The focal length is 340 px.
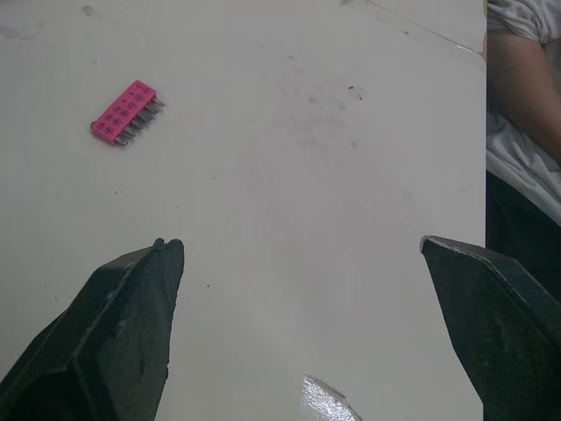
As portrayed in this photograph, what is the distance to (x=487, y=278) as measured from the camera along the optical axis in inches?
2.76

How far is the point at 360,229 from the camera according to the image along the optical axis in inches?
9.55

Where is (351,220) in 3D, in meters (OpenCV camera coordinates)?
(0.051, 0.005, 0.244)

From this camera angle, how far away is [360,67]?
0.995 feet

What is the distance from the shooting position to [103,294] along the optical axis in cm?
6.3

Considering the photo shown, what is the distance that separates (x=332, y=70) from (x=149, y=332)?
0.275 metres

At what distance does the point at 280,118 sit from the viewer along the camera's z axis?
0.859ft

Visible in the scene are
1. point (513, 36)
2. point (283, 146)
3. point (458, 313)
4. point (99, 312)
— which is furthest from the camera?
point (513, 36)

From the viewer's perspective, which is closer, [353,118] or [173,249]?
[173,249]

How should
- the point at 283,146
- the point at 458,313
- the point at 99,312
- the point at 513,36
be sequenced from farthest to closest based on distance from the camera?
the point at 513,36 > the point at 283,146 > the point at 458,313 > the point at 99,312

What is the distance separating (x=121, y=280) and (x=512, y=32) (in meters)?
0.723

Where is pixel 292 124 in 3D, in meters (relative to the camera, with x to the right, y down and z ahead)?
(0.009, -0.067, 0.263)

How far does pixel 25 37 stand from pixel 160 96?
3.77 inches

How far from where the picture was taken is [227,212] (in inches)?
8.74

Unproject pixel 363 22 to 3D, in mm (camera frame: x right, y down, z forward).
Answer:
(79, -182, 325)

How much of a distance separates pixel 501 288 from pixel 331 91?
247 mm

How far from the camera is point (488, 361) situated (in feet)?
0.232

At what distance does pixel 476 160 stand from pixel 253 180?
0.203 metres

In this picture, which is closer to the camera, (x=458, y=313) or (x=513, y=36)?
(x=458, y=313)

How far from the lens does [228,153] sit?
0.238 meters

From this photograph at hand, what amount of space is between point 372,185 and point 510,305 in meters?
0.203

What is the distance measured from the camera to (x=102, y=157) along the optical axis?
21.5 cm
